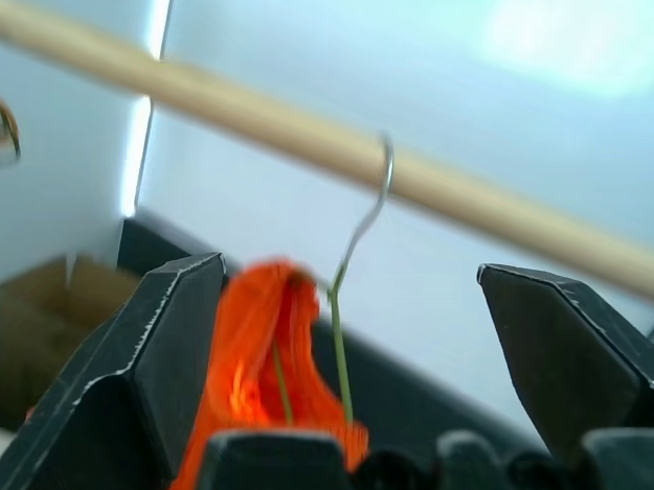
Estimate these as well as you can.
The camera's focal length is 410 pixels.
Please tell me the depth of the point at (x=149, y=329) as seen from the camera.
6.4 cm
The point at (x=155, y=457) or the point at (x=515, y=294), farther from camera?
the point at (x=515, y=294)
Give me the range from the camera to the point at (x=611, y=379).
6.4 cm
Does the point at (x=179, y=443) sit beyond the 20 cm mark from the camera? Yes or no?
no
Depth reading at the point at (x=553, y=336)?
7.6 cm
